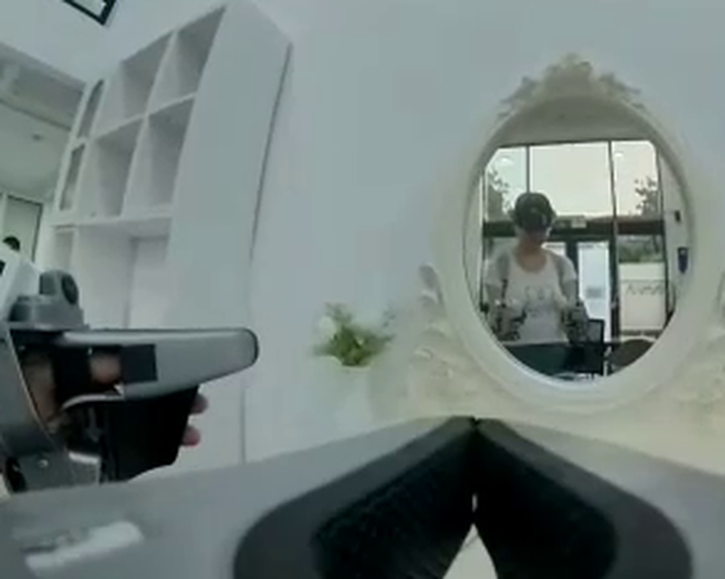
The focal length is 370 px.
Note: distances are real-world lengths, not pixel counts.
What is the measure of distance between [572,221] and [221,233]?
86.7 centimetres

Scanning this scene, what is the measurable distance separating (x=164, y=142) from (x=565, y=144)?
114.6 centimetres

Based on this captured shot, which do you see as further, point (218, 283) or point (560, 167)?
point (218, 283)

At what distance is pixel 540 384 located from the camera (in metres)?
0.633

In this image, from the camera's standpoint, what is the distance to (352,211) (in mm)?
906

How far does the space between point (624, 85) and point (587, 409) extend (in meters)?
0.646

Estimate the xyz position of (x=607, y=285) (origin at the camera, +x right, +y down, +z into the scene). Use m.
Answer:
(0.466, 0.005, 0.618)

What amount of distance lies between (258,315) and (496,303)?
644mm

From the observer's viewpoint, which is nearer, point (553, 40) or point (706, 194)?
point (706, 194)

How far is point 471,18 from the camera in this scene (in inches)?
29.90

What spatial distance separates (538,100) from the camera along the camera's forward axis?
2.108 feet

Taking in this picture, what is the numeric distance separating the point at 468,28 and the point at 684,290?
79.1cm

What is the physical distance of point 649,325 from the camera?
0.570 m

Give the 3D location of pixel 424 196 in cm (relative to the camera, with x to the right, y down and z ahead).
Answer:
(13.1, -20.3, 79.9)

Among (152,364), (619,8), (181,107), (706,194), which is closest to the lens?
(152,364)

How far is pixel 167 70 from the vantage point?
1070 millimetres

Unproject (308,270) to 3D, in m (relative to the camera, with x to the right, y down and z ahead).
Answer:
(-0.137, -0.045, 0.972)

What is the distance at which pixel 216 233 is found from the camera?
997 millimetres

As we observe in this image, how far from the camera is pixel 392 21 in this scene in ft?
2.924

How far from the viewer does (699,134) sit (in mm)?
479

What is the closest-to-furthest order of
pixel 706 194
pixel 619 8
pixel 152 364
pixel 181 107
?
pixel 152 364 → pixel 706 194 → pixel 619 8 → pixel 181 107

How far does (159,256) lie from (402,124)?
99.5cm
